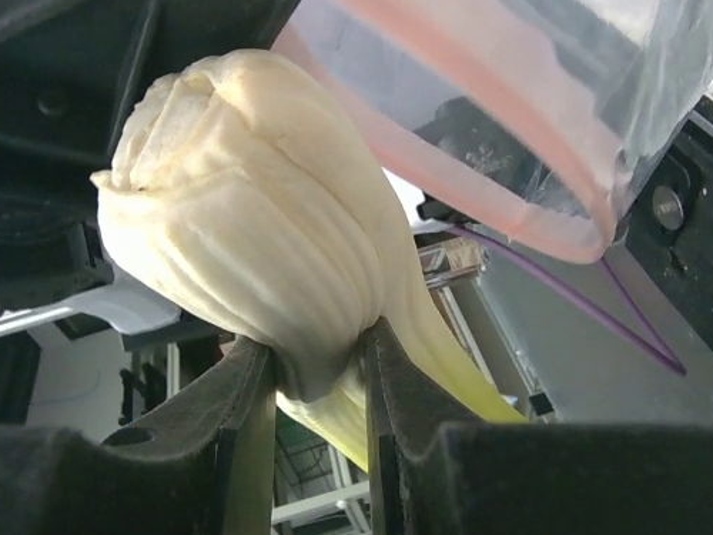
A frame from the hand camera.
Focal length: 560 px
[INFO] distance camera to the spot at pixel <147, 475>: 2 inches
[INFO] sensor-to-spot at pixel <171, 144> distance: 4 inches
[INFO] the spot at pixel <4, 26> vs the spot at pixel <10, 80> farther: The spot at pixel <10, 80>
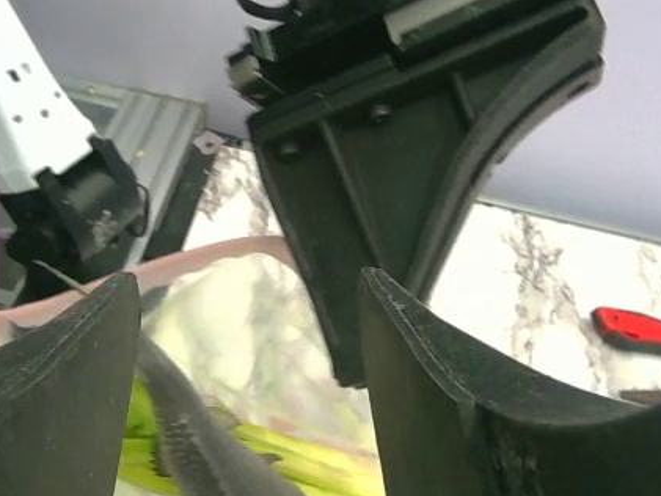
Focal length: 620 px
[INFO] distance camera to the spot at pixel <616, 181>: 29 inches
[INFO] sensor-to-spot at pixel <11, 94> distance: 14 inches
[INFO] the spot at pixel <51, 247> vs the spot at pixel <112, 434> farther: The spot at pixel <51, 247>
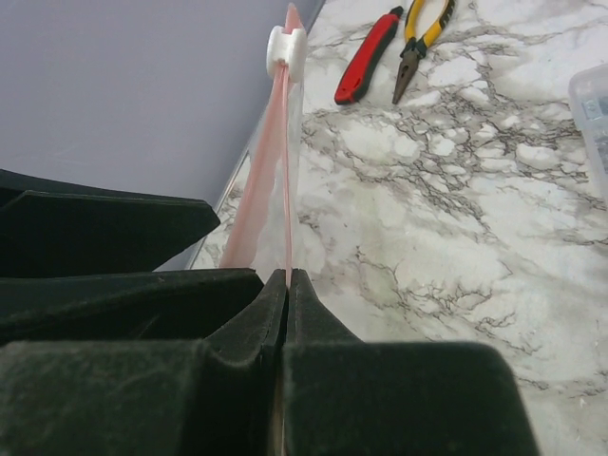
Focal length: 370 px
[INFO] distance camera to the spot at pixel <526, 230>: 13 inches
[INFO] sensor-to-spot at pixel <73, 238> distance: 6 inches
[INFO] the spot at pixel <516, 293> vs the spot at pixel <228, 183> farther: The spot at pixel <228, 183>
